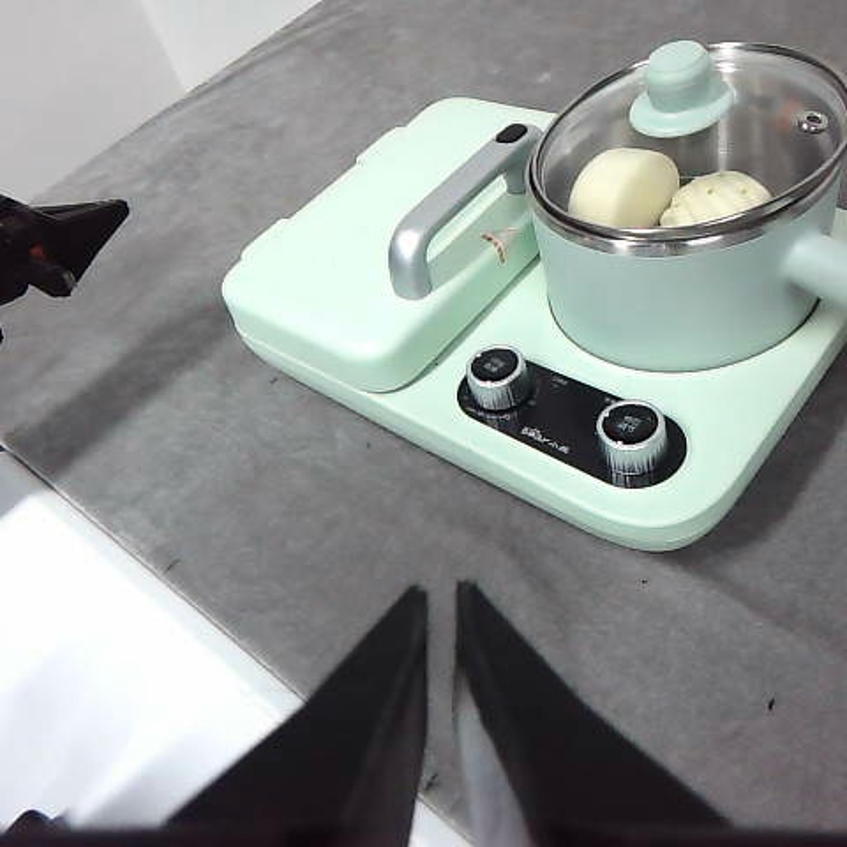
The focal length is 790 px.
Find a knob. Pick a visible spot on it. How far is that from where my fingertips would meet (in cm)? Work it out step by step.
Where the fingertips would meet: pixel (443, 612), depth ≈ 12.3 cm
Knob: pixel (500, 383), depth ≈ 42.7 cm
Ahead = object depth − fingertip depth = 42.7 − 12.3 = 30.4 cm
Right of the fingertips ≈ 3.3 cm
Down from the fingertips ≈ -5.0 cm
Distance = √(ahead² + right² + down²) = √(30.4² + 3.3² + (-5.0)²) = 31.0 cm
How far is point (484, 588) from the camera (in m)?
0.431
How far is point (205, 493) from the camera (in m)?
0.526
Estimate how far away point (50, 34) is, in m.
1.390
